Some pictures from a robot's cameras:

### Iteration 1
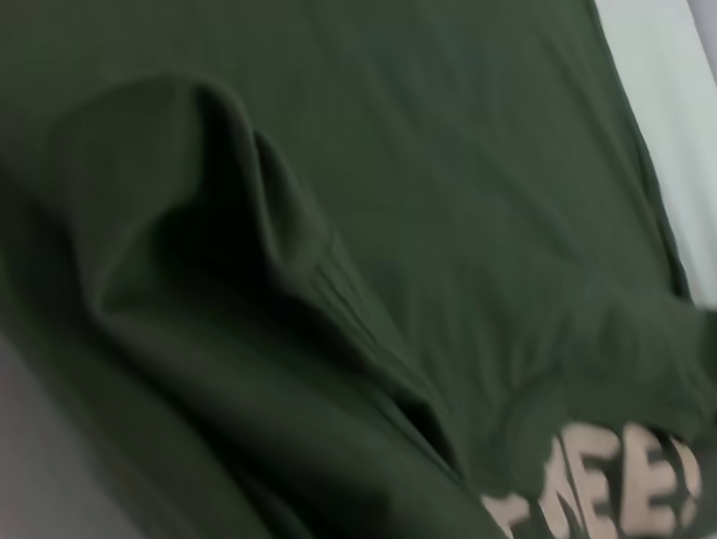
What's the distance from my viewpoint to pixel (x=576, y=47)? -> 0.546 metres
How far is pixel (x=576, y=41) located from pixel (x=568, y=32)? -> 0.010 metres
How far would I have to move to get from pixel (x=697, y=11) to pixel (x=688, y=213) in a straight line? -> 0.348 metres

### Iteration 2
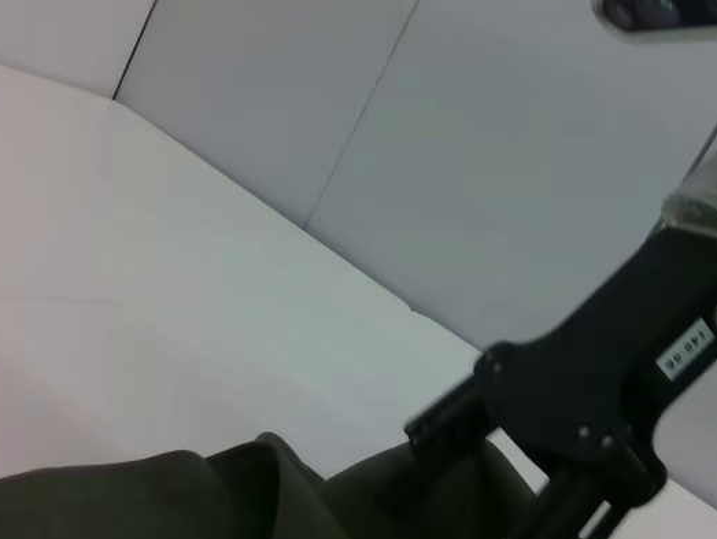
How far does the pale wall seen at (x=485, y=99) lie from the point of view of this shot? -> 0.946 metres
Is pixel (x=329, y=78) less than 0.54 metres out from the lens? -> No
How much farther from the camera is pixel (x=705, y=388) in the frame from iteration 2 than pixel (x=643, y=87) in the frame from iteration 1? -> 0.165 metres
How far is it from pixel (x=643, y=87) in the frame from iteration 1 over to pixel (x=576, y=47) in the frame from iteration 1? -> 0.138 metres
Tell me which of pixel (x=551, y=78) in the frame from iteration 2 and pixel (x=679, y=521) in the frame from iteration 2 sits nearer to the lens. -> Pixel (x=679, y=521) in the frame from iteration 2
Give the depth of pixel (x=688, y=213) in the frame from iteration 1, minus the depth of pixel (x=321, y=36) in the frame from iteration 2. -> -0.407 metres
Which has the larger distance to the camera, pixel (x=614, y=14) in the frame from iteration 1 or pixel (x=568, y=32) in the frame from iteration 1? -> Pixel (x=614, y=14) in the frame from iteration 1
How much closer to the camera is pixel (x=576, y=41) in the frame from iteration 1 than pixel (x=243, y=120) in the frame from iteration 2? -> 0.567 metres
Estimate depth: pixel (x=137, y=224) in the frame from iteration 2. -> 0.754 metres
